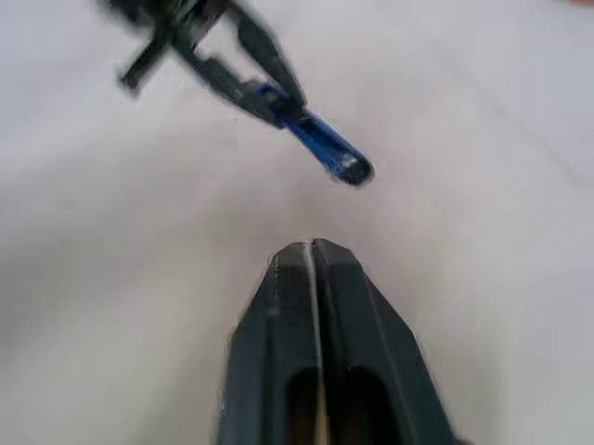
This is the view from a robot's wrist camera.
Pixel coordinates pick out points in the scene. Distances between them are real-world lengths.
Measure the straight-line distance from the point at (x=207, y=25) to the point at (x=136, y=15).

It's about 4 cm.

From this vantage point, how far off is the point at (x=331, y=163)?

16 cm or so.

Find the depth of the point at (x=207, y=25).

That's 19 cm.

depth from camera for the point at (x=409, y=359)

Roughly 6 cm.

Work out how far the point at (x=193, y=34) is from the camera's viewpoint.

Somewhere near 19 cm.

